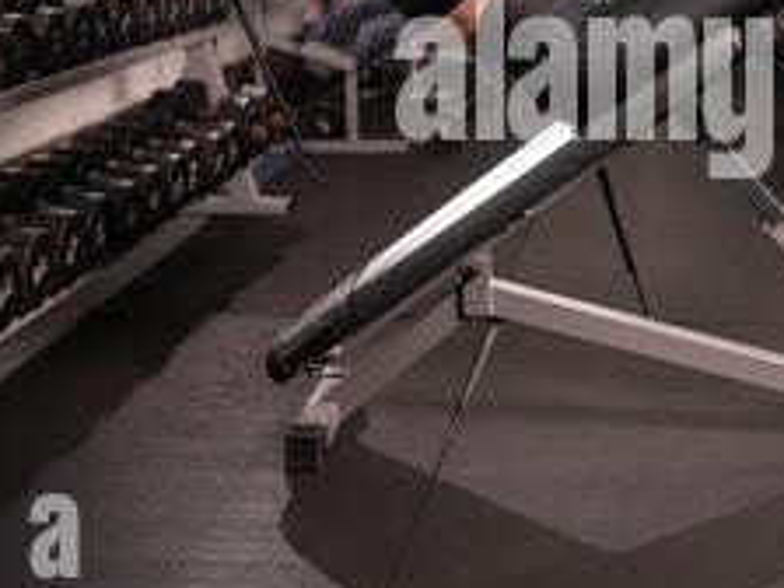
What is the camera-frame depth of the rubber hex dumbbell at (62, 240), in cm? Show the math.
Opposite edges: (43, 205), (76, 280)
Physical span across the view ≈ 14.3 cm
Apparent span = √((76 - 43)² + (280 - 205)²) = 82 px
Focal length ≈ 1610 px
Distance from the camera = focal length · physical span / apparent span = 1610 · 14.3 / 82 = 280.8 cm
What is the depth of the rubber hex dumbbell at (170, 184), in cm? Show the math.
Opposite edges: (165, 143), (165, 215)
Physical span across the view ≈ 14.9 cm
Apparent span = 215 - 143 = 72 px
Distance from the camera = focal length · physical span / apparent span = 1610 · 14.9 / 72 = 333.2 cm
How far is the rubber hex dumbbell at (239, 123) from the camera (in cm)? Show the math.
Opposite edges: (242, 95), (242, 159)
Physical span across the view ≈ 15.3 cm
Apparent span = 159 - 95 = 64 px
Distance from the camera = focal length · physical span / apparent span = 1610 · 15.3 / 64 = 384.9 cm
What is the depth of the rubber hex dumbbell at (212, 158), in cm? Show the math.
Opposite edges: (195, 124), (217, 191)
Physical span across the view ≈ 15.7 cm
Apparent span = √((217 - 195)² + (191 - 124)²) = 71 px
Distance from the camera = focal length · physical span / apparent span = 1610 · 15.7 / 71 = 356.0 cm
